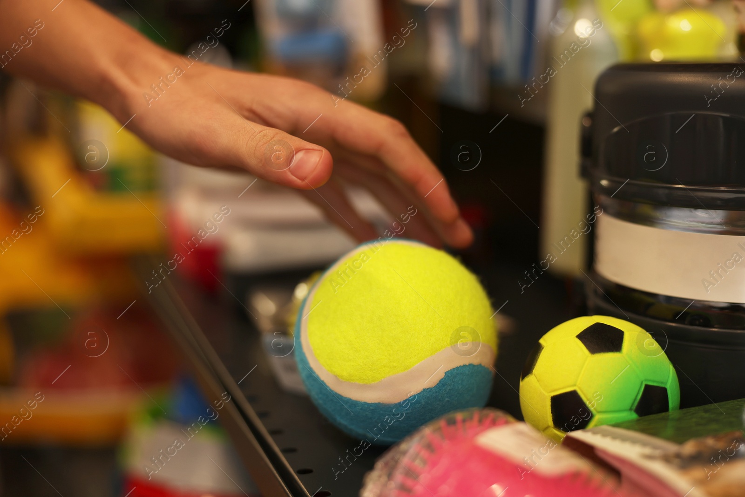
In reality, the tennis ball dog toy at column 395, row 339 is 9 centimetres wide.
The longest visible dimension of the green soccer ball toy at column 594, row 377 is 7 centimetres.
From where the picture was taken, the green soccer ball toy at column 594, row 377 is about 42 centimetres away.
